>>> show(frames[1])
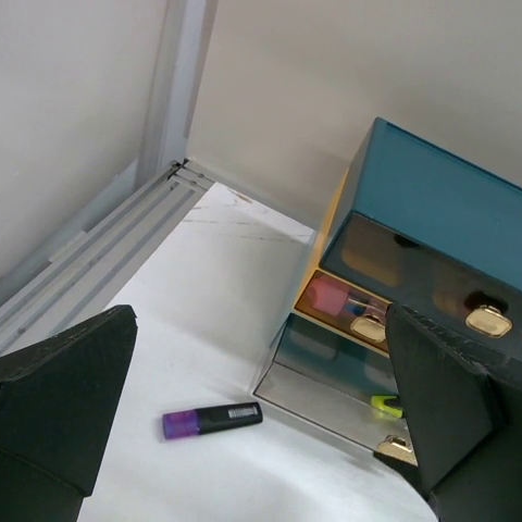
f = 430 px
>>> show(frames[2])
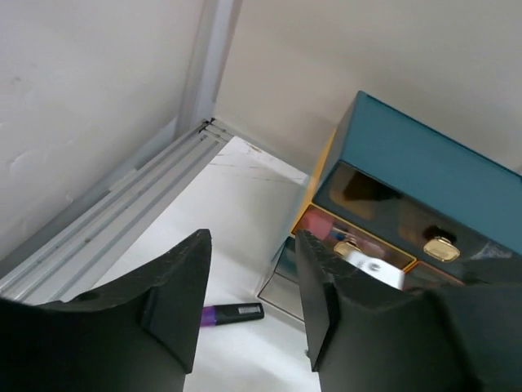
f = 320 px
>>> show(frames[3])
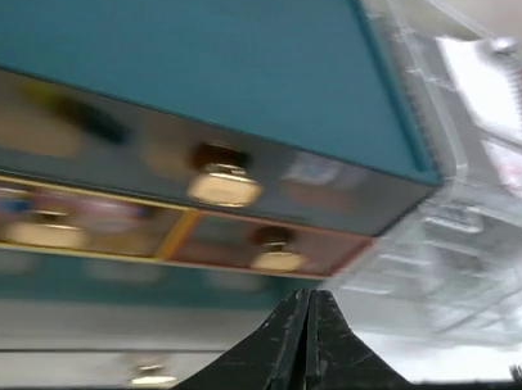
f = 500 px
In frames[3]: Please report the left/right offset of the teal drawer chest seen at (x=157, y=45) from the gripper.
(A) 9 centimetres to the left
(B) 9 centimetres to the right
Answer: A
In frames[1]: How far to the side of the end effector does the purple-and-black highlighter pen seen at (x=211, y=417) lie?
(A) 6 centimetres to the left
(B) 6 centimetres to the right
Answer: A
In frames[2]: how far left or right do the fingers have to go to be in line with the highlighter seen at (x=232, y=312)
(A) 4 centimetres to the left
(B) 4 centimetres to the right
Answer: A
